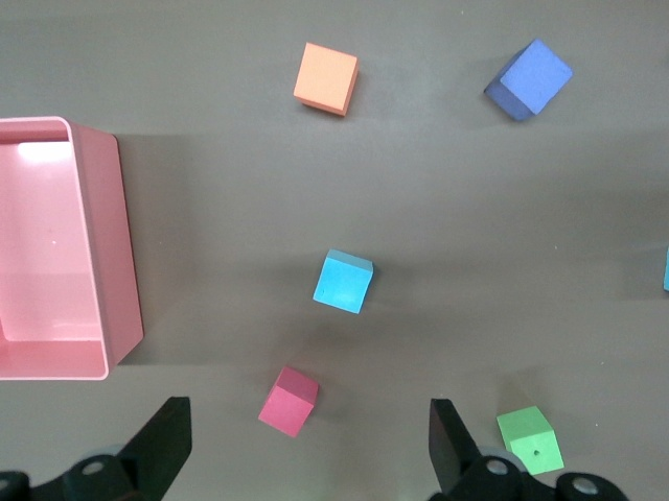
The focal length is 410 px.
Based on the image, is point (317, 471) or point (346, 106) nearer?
point (346, 106)

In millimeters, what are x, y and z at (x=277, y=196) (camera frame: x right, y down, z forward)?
(-82, -80, 552)

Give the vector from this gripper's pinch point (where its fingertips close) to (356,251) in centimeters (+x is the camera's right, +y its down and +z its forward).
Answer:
(3.7, -6.8, 39.5)

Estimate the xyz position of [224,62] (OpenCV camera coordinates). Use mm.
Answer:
(-148, -252, 524)

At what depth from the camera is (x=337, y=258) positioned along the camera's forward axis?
511 mm

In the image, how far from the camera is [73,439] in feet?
2.110

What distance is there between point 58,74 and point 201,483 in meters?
0.639

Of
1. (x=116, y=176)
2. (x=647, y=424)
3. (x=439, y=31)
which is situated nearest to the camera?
(x=439, y=31)

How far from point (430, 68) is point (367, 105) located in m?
0.091

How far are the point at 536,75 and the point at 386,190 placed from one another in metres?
0.216

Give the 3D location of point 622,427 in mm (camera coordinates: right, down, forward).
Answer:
(415, 251, 585)

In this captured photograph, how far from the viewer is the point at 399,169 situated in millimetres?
536

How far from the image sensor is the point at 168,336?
1.969 feet

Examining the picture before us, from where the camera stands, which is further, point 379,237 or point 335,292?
point 379,237

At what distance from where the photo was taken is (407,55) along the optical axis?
0.510 m

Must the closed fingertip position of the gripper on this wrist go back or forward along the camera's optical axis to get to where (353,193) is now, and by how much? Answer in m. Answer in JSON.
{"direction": "forward", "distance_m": 0.381}

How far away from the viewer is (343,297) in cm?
50.5

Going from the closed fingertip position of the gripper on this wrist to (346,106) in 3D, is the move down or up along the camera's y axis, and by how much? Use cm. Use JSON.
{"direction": "up", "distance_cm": 24.8}

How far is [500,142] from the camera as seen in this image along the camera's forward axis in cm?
52.3

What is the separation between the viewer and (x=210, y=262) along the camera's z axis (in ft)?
1.887

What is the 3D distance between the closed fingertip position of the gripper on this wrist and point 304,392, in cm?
41.6

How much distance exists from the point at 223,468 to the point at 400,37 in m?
0.678

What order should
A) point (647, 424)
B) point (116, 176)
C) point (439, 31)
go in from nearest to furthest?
point (439, 31) < point (116, 176) < point (647, 424)

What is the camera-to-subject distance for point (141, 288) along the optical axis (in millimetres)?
589

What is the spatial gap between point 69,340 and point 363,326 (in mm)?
440

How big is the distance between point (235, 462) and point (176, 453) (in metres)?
0.569
